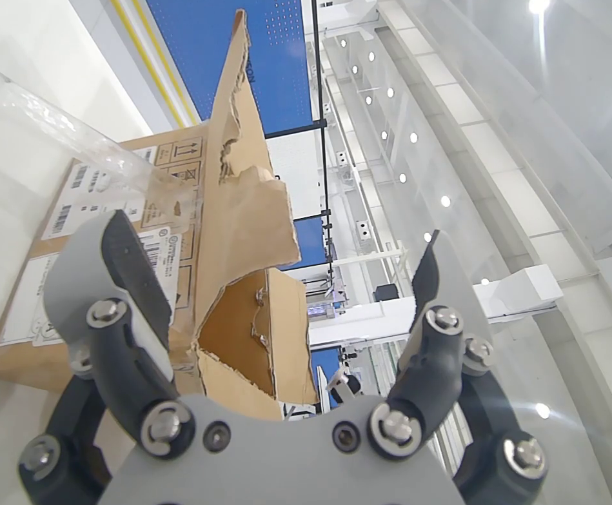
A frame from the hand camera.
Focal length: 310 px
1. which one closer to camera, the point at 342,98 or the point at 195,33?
The point at 195,33.
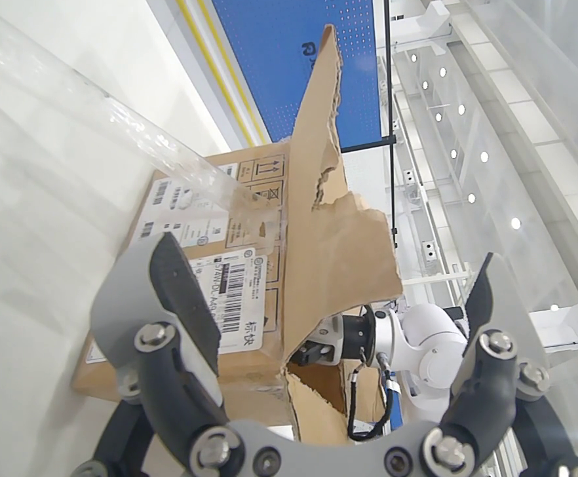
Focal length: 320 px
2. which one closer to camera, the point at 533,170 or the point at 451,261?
The point at 533,170.
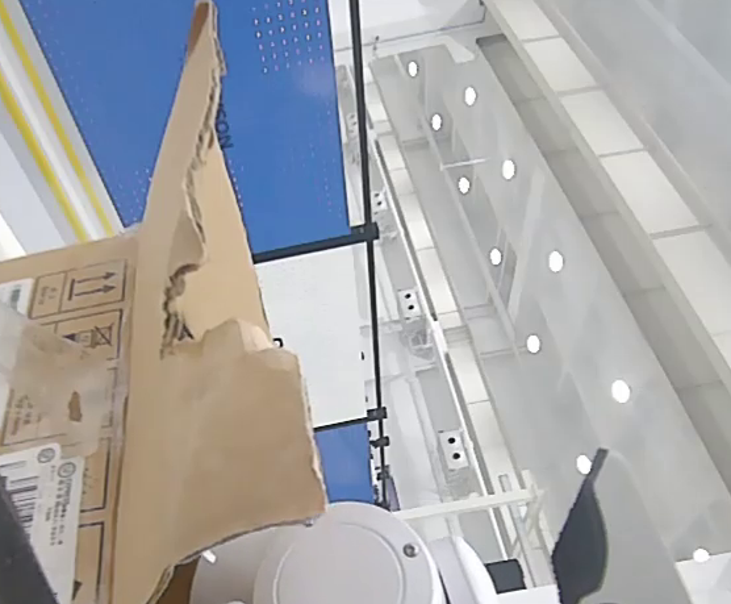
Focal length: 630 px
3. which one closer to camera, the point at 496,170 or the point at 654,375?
The point at 654,375.
